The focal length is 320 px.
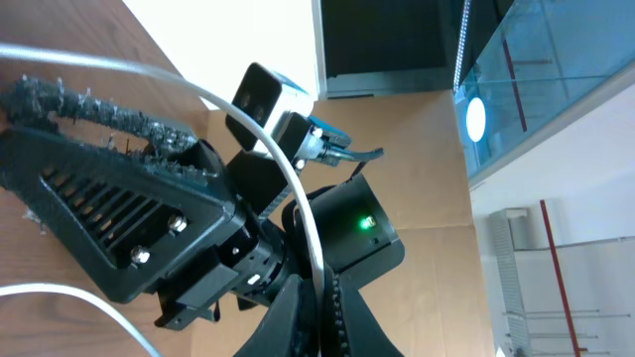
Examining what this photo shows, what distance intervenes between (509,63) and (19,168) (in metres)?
3.72

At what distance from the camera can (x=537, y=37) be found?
2.68 meters

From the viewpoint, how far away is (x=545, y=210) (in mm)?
2778

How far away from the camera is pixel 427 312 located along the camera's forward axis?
82.4 cm

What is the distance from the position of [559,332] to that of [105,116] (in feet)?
12.06

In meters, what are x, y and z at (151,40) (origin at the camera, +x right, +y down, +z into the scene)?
(-0.374, -0.309, 0.709)

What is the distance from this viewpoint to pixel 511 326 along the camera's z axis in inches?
119.90

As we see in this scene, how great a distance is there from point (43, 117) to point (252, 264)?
4.45 inches

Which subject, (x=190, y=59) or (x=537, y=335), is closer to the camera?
(x=190, y=59)

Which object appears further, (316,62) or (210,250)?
(316,62)

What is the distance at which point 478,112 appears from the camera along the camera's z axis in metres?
3.35

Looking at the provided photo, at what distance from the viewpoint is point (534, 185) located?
220.3 cm

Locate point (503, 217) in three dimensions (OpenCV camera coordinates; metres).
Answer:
(1.837, 0.385, 3.206)

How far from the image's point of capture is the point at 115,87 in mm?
585

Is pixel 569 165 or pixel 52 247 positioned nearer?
pixel 52 247

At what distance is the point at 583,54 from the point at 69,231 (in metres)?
2.98

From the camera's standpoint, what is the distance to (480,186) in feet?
7.29

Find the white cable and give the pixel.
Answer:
(288,170)
